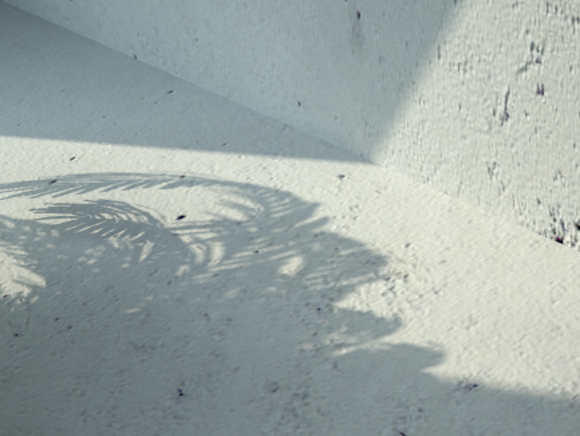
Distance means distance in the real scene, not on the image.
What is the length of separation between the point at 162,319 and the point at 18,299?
0.74 ft

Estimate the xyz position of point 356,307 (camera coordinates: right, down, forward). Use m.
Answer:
(0.08, 0.11, 1.43)

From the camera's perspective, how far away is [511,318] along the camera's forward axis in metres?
1.36

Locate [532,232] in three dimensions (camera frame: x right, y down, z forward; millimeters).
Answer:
(307, 19, 1497)

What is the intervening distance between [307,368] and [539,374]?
26 cm

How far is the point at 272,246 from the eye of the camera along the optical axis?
62.2 inches

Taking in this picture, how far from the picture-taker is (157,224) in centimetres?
168

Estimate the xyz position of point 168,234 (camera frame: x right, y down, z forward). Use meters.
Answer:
(-0.17, 0.02, 1.65)

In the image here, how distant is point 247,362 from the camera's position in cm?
138

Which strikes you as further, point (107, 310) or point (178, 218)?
point (178, 218)

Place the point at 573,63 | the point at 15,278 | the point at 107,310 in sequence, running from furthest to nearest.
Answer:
1. the point at 15,278
2. the point at 107,310
3. the point at 573,63

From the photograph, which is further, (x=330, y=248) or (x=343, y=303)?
(x=330, y=248)

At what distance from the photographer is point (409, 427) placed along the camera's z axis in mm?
1245

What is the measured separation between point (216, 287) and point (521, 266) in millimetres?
387

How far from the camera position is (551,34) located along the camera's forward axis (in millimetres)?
1309

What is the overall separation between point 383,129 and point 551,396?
537 mm

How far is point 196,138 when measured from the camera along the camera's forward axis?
1877 millimetres

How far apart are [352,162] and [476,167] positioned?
25 centimetres

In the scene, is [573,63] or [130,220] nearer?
[573,63]

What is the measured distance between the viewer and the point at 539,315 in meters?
1.36

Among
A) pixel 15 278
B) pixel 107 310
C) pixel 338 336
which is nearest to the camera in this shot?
pixel 338 336

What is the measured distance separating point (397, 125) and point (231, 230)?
269mm

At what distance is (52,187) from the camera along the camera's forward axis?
1829mm
